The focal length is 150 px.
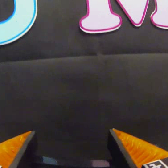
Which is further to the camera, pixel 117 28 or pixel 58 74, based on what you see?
pixel 58 74

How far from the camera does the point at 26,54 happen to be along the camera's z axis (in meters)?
0.392

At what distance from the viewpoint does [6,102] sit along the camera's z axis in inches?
17.99

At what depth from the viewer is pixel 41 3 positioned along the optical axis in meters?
0.333

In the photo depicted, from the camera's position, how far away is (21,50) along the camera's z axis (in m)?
0.387

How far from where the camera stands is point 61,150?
0.526 m

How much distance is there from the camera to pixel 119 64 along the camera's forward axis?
0.394 meters

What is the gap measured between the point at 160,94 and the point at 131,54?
0.586 feet

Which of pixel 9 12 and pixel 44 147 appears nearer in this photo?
pixel 9 12

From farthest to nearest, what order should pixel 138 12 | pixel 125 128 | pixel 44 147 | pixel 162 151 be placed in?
pixel 44 147 → pixel 125 128 → pixel 138 12 → pixel 162 151

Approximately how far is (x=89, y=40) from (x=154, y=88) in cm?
25.7

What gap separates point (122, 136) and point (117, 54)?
0.295 metres

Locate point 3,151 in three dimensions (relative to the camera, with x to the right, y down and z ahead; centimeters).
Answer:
(-6.5, 6.7, 9.7)

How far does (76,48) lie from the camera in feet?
1.254

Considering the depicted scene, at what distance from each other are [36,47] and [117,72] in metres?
0.242

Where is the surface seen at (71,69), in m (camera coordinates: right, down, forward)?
(-0.036, -0.047, 0.405)

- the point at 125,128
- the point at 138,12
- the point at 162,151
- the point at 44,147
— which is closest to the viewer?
the point at 162,151

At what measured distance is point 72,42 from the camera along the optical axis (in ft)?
1.232

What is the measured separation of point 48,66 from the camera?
40.3cm

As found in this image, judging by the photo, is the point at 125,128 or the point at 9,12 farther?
the point at 125,128

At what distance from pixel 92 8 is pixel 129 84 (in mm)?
264

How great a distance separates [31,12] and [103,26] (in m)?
0.209

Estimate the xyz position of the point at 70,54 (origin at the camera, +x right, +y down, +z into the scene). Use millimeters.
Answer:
(-36, -92, 389)
